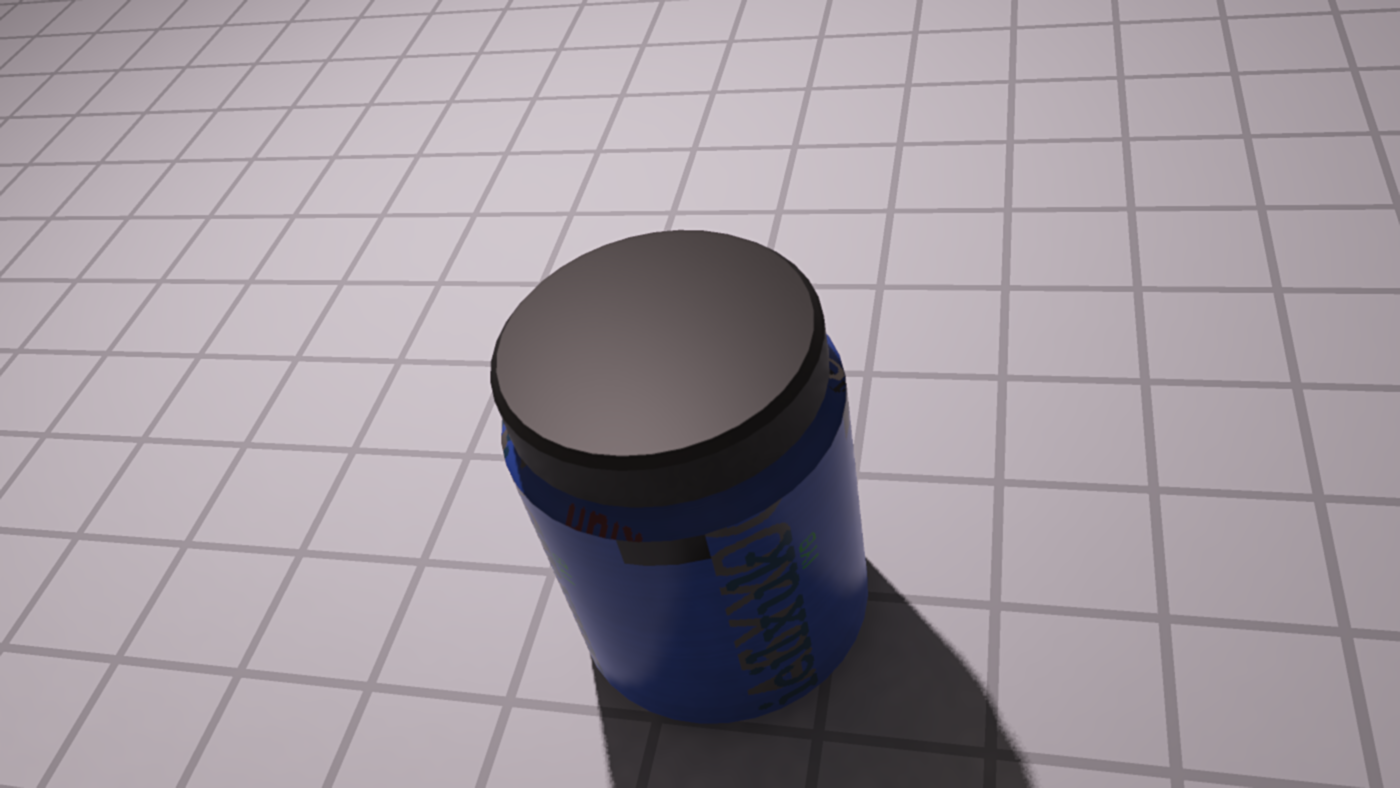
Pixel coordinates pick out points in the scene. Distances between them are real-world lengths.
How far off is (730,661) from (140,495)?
8.65 inches

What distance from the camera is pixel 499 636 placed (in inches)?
12.12

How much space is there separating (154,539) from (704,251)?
21.3cm

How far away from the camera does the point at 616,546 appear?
225mm

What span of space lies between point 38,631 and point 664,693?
19.8 centimetres

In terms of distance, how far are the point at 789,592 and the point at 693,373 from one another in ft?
0.180

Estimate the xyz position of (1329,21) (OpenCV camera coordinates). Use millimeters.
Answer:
(240, -142, 438)

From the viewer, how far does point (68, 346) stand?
0.429 m

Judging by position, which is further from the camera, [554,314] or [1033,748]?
[1033,748]

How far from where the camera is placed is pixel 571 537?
230 millimetres

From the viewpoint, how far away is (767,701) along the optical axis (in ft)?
0.883

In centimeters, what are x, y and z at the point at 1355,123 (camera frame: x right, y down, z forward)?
(22.5, -9.3, 39.5)

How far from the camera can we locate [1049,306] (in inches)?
14.12

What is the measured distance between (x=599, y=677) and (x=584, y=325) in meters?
0.104

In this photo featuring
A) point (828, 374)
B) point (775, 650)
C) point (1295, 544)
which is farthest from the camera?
point (1295, 544)

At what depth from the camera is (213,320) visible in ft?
1.395

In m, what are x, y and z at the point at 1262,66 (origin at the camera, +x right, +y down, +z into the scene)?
(0.208, -0.121, 0.426)

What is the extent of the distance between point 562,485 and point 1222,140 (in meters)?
0.294

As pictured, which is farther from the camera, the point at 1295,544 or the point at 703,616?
the point at 1295,544

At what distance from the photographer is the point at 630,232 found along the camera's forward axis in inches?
16.54

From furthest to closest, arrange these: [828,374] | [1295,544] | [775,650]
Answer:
[1295,544] → [775,650] → [828,374]

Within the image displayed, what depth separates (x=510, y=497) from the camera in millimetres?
341
